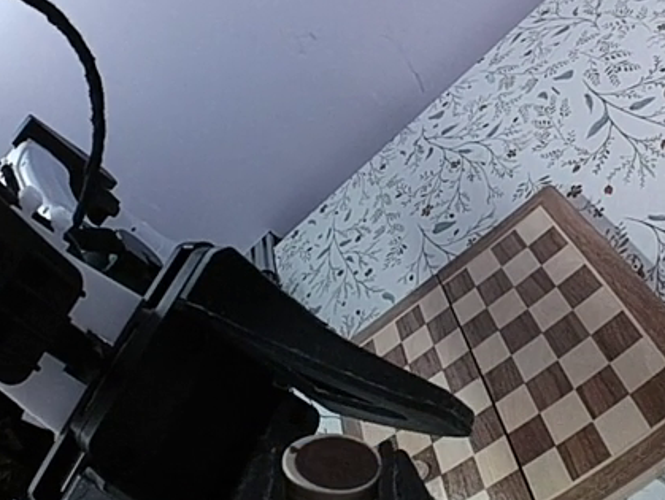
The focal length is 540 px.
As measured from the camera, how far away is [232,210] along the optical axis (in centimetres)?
93.9

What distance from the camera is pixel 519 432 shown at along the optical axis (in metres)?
0.355

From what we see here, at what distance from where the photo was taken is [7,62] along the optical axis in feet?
2.386

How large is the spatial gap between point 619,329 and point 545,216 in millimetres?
151

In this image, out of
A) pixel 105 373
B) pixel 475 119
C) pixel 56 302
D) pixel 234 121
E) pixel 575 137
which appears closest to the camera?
pixel 56 302

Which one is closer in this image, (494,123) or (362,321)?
(362,321)

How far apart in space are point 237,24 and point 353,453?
803 mm

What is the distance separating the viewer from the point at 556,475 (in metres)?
0.313

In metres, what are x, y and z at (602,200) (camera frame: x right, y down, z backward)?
(0.249, -0.041, -0.457)

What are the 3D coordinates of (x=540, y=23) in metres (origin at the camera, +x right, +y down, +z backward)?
(0.323, -0.343, -0.741)

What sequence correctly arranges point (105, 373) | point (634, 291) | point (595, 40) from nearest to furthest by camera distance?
point (105, 373), point (634, 291), point (595, 40)

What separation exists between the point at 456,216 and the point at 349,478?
547mm

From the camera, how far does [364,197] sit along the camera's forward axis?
31.45 inches

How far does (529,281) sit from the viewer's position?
437mm

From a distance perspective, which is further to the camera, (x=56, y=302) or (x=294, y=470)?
(x=56, y=302)

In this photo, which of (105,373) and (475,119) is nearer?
(105,373)

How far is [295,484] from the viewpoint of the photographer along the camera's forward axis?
0.270ft

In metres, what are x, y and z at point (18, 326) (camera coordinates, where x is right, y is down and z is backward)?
(-0.075, 0.020, -0.114)

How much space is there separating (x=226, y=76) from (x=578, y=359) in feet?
2.220

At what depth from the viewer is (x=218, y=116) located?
850 millimetres

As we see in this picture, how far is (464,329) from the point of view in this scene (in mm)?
457

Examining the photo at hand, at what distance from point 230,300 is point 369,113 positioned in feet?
2.600

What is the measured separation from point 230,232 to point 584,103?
632 millimetres
